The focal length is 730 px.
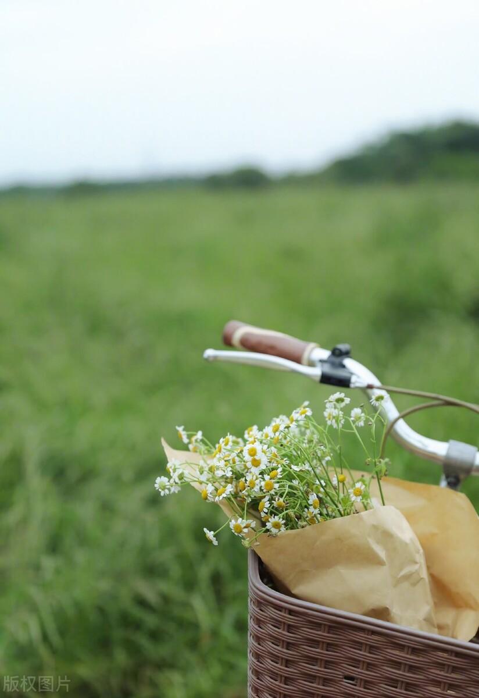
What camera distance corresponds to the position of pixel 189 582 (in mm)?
2256

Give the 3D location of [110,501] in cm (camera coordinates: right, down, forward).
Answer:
(-45, 53, 255)

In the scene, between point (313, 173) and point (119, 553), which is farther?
point (313, 173)

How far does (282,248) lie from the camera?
17.7 ft

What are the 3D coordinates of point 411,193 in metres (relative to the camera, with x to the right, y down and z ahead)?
(1.30, -1.18, 5.57)

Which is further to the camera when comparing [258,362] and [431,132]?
[431,132]

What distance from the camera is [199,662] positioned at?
208 cm

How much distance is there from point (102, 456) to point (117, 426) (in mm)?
203

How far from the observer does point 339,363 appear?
1034 mm

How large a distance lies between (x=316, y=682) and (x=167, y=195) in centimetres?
600

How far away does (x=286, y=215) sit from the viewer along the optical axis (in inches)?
243

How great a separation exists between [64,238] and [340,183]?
233 cm

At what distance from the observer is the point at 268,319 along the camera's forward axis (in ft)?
13.5

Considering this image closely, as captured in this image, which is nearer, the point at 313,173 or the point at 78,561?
the point at 78,561

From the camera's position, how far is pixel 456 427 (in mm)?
2234

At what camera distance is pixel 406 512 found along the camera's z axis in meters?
0.82

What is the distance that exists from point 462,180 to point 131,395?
3.25 m

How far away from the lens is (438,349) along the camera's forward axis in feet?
10.5

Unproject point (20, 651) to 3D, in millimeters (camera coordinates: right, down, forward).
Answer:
(-619, 854, 2070)

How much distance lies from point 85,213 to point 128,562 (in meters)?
4.77

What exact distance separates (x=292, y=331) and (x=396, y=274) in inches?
26.4

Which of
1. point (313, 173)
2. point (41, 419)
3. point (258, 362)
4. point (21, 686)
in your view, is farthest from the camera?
point (313, 173)

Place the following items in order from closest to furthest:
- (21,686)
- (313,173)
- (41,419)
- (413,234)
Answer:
(21,686), (41,419), (413,234), (313,173)
